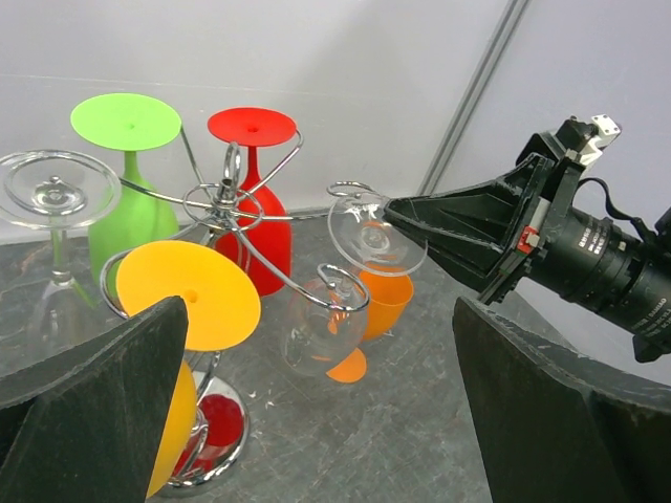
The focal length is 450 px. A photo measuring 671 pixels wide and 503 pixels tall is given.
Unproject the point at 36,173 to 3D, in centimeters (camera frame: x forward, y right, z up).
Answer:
(25.9, -17.4, 4.6)

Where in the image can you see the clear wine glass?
(322, 333)

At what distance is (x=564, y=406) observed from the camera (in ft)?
0.268

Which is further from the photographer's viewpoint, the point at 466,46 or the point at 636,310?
the point at 466,46

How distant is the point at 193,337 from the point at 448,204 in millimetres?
189

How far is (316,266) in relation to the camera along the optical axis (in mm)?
800

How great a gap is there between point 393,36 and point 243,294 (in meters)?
0.699

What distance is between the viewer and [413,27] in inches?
31.82

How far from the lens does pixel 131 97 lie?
13.77 inches

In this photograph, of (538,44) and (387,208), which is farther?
(538,44)

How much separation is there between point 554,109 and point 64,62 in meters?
0.812

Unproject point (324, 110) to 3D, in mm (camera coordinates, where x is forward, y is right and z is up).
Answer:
(826, -20, 257)

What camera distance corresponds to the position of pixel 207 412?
20.25 inches

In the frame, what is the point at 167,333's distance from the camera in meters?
0.129

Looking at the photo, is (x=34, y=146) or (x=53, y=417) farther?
(x=34, y=146)

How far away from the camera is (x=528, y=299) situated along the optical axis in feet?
3.028

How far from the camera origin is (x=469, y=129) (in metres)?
1.016

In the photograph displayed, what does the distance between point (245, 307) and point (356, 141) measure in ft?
2.378
